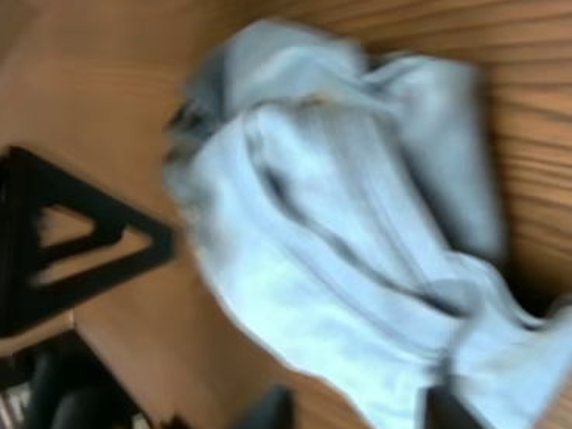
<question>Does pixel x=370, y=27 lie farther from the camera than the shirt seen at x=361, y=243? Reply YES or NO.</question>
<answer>YES</answer>
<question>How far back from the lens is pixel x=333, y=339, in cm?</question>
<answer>21.9 cm</answer>
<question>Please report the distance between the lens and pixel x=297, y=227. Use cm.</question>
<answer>20.9 cm</answer>
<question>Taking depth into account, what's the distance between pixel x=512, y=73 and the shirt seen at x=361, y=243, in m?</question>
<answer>0.084 m</answer>
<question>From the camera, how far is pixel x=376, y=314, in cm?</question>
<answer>20.1 cm</answer>
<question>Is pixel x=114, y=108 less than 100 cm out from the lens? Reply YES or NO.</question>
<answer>YES</answer>
